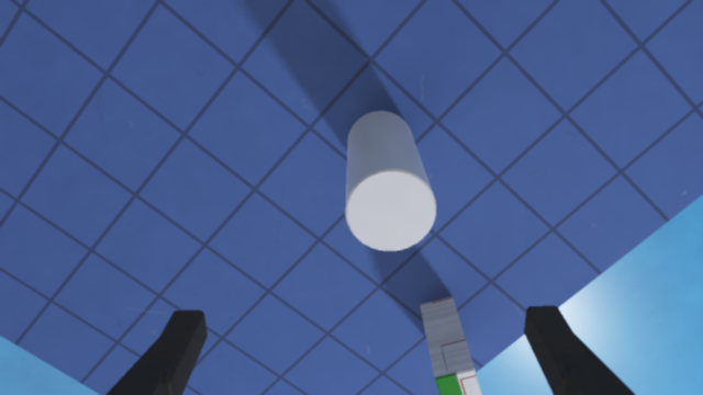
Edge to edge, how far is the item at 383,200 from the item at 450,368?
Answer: approximately 3.5 inches
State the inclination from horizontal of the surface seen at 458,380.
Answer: approximately 1 degree
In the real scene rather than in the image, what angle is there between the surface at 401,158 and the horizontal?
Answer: approximately 90 degrees
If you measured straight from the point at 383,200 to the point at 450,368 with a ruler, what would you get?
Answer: approximately 4.6 inches
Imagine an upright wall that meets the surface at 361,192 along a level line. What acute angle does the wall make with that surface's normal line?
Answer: approximately 1 degree
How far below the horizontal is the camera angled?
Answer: approximately 66 degrees
